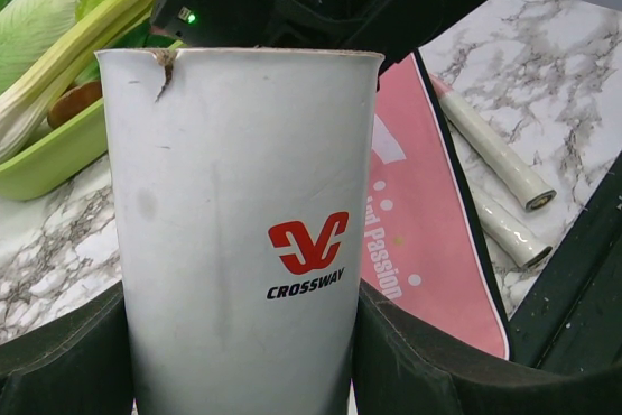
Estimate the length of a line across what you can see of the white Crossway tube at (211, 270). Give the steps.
Actual size: about 5.6 cm
Edge pixels: (122, 270), (359, 270)
Size in the image = 359 - 122 = 237 px
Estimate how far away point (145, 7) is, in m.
0.474
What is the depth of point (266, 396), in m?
0.098
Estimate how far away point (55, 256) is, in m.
0.471
